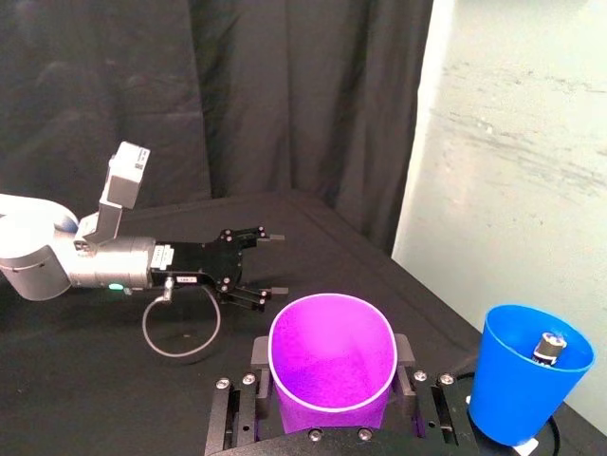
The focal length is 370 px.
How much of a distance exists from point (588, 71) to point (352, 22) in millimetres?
439

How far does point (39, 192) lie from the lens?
0.722 metres

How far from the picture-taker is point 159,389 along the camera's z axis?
15.92 inches

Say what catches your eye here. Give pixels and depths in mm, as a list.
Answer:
- blue cup (526,381): 221 mm
- purple cup (332,365): 176 mm

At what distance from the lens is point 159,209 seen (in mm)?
802

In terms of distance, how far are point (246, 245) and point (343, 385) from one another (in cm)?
30.2

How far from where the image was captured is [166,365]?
43.3cm

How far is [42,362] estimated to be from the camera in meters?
0.429

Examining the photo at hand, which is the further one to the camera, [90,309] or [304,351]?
[90,309]

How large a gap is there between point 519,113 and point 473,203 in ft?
0.697

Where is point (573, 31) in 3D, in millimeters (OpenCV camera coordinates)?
(434, -316, 595)

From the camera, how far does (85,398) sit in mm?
390

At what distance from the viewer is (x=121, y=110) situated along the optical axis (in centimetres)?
70.8

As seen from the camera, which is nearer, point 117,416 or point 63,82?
point 117,416

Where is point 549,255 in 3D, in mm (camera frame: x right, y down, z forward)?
(463, 49, 695)

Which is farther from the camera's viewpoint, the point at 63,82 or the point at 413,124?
the point at 413,124

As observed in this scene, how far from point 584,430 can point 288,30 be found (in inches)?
30.64

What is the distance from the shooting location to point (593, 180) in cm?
60.6
